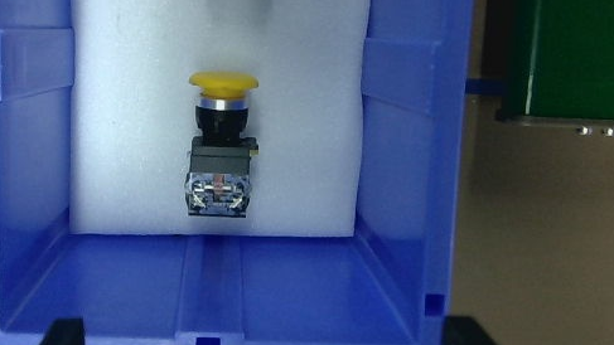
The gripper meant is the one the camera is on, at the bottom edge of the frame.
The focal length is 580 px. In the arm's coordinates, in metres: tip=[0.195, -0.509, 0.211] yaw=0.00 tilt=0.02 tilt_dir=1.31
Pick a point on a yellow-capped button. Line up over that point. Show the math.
Yellow-capped button: pixel (221, 84)
Where the gripper would land: (246, 195)
Gap right in the image ≈ -0.012 m
Gap up in the image ≈ 0.062 m
Image right, in the arm's axes = (cos(yaw), sin(yaw)) = (cos(0.00), sin(0.00)) = (1.000, 0.000)
Image up, in the arm's axes = (-sin(yaw), cos(yaw)) = (0.000, 1.000)
Move = gap right × image right + gap up × image up = -0.012 × (1.000, 0.000) + 0.062 × (0.000, 1.000) = (-0.012, 0.062) m
Target = tip + move = (0.195, -0.509) + (-0.012, 0.062) = (0.183, -0.447) m
Distance to move = √((-0.012)² + 0.062²) = 0.063 m
Lined up already (within 0.02 m)? 0.063 ≥ 0.02, so no
